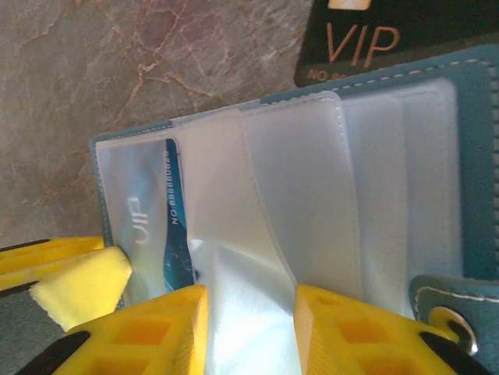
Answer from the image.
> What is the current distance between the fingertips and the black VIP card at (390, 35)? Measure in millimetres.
82 millimetres in a straight line.
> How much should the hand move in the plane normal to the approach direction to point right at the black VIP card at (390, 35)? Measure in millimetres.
Go 34 millimetres right and 73 millimetres up.
